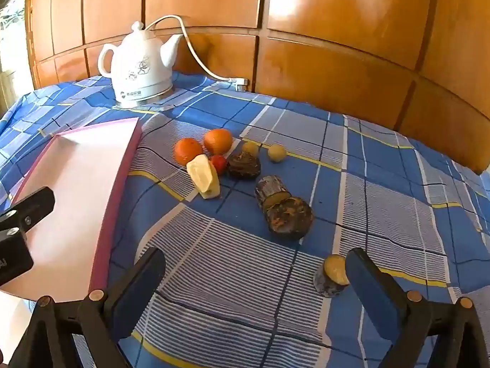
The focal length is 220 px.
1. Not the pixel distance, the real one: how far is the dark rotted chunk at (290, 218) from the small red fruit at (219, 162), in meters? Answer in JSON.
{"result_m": 0.117}
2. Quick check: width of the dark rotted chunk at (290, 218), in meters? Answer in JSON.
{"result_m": 0.045}
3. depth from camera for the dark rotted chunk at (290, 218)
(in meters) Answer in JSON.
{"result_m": 0.209}
